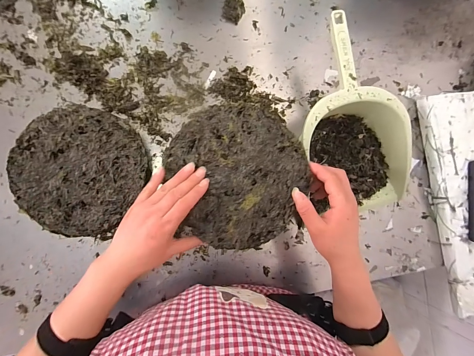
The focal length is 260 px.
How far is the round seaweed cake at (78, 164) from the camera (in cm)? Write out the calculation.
Opposite edges: (6, 171), (150, 171)
Real size ~ 23.4 cm
Size in pixels = 150 - 6 = 144 px
Depth = focal length * real size / size in pixels = 260 * 23.4 / 144 = 42.2 cm
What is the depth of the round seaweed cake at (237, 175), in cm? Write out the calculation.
Opposite edges: (165, 176), (311, 176)
Real size ~ 20.2 cm
Size in pixels = 311 - 165 = 146 px
Depth = focal length * real size / size in pixels = 260 * 20.2 / 146 = 36.0 cm
